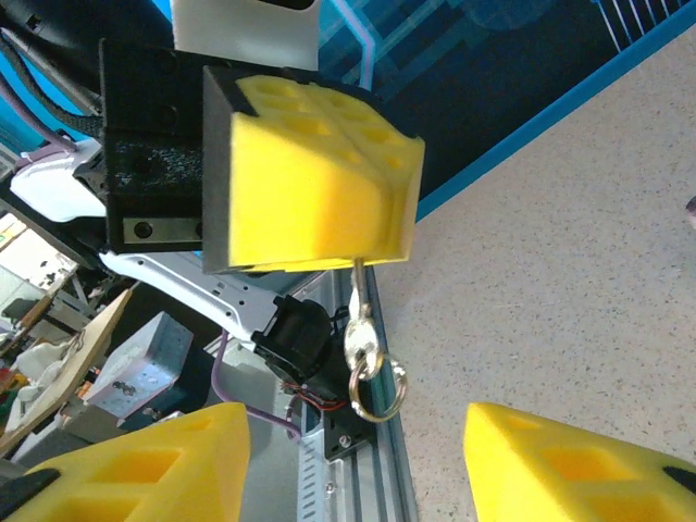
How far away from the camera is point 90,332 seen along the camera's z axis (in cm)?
195.5

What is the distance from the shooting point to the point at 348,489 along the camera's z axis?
0.450 m

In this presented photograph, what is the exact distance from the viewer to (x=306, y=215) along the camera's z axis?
0.087 meters

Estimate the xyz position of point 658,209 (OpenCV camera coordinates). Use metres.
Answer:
(0.308, -0.056, 0.420)

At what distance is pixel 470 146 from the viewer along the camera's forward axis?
72.6cm

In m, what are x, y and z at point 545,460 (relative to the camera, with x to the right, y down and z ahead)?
(0.032, 0.032, 0.069)

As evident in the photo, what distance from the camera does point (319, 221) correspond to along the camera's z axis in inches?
3.40

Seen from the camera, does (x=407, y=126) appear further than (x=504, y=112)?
No

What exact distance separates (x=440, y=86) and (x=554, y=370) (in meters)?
0.475

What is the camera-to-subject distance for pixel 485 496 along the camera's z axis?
8.1 cm

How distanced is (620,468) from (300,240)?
67mm

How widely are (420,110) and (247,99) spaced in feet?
2.101

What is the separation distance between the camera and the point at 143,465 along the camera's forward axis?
0.241ft

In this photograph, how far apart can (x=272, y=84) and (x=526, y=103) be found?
687 mm

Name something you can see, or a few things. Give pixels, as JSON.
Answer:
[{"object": "small split ring", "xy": [401, 383]}, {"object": "key", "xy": [359, 337]}]

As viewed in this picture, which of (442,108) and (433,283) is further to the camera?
(442,108)

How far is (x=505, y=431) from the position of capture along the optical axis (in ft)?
0.246
